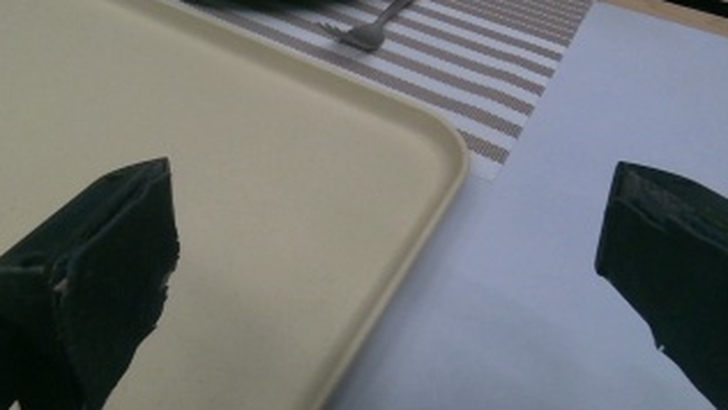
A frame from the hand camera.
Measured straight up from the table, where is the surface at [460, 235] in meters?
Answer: 0.000 m
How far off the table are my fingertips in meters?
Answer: 0.071 m
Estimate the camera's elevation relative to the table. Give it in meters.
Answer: 0.151 m
